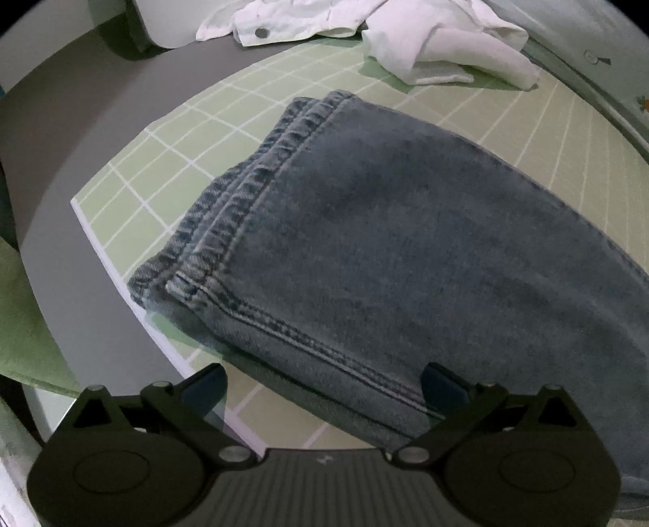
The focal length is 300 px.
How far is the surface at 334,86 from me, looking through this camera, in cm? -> about 24.2 cm
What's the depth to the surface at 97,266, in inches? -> about 6.9 in
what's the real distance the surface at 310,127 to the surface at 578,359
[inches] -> about 9.0 in
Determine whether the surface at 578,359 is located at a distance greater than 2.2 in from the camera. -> yes
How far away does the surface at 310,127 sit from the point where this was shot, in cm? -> about 17.8 cm
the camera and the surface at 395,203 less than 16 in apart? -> yes
